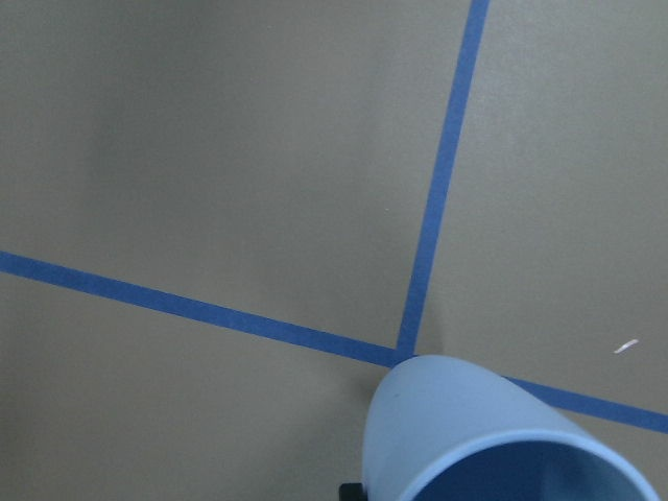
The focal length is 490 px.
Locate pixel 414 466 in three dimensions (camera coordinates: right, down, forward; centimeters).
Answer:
(2.3, 6.1, 14.0)

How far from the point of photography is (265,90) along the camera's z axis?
0.259m

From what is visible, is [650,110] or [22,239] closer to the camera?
[22,239]

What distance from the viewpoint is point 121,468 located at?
246 millimetres

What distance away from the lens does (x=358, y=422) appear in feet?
0.833

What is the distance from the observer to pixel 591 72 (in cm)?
27.0

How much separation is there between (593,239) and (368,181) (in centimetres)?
12.8

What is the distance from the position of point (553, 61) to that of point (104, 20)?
24.4 centimetres

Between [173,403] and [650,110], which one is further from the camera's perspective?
[650,110]

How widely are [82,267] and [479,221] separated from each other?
0.687 ft

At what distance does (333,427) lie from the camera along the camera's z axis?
253 mm

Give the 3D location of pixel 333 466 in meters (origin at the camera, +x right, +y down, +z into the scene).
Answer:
(-0.001, 0.111, 0.252)

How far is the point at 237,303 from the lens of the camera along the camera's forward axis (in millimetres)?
253

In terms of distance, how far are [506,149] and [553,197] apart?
37mm

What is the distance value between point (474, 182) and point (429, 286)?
2.43 inches

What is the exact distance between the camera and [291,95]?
259mm

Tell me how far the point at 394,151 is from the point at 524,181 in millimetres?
73

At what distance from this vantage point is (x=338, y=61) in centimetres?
26.2

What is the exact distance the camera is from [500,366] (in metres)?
0.260

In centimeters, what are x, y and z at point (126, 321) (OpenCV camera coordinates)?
(-10.7, 3.5, 24.9)
